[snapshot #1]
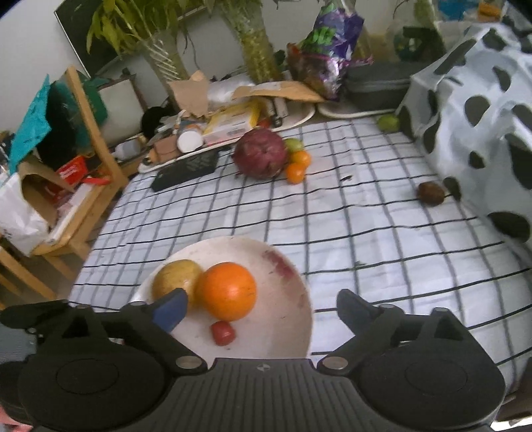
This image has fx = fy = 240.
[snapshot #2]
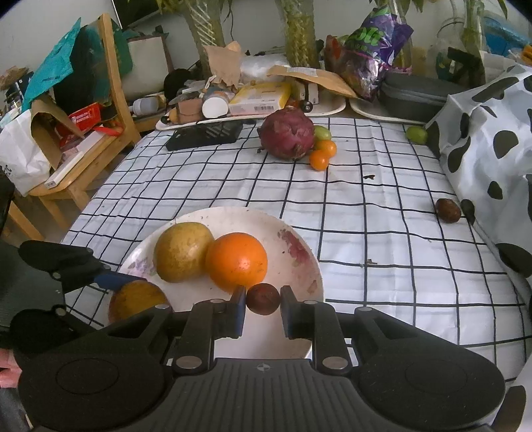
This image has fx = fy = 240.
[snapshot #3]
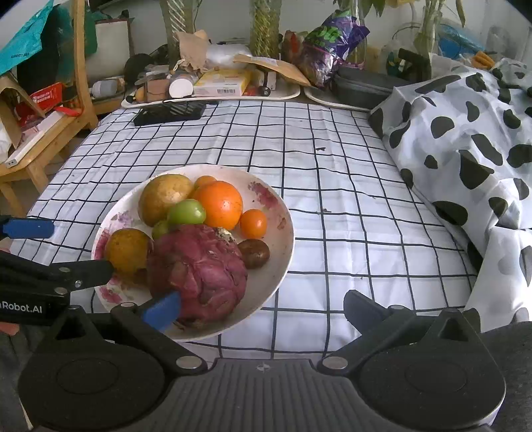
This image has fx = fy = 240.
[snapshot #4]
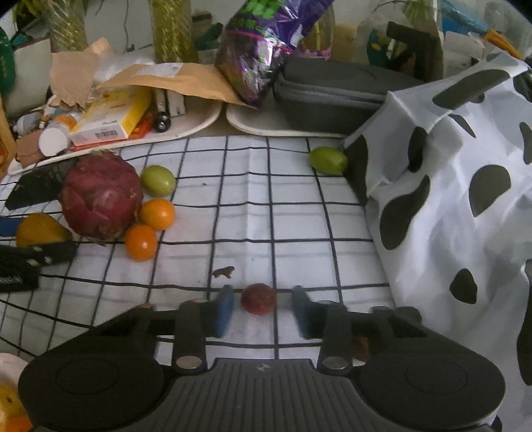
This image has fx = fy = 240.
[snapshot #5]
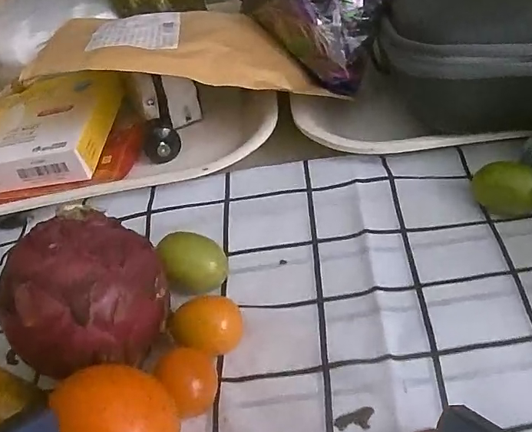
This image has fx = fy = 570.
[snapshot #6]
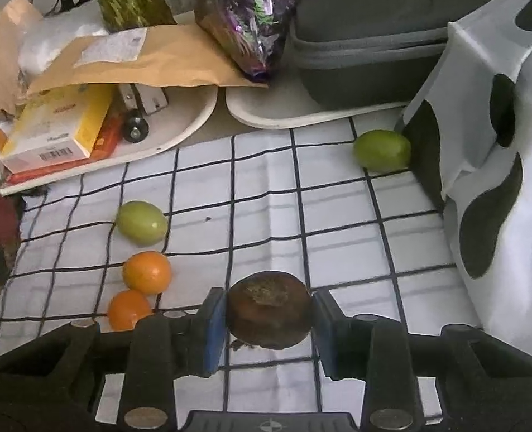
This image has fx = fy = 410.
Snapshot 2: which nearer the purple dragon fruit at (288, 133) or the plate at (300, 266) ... the plate
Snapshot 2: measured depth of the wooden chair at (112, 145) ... 0.76 m
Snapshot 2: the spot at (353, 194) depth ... 0.28 m
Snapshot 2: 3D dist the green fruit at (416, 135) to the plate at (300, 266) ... 0.31 m
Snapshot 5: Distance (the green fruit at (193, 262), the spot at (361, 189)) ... 0.11 m
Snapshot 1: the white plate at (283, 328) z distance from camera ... 0.20 m
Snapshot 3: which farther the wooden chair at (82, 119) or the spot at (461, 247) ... the wooden chair at (82, 119)
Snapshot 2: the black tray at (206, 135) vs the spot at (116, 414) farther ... the black tray at (206, 135)
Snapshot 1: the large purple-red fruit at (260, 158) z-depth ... 0.32 m
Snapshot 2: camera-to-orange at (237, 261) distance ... 0.19 m
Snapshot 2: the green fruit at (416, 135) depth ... 0.33 m
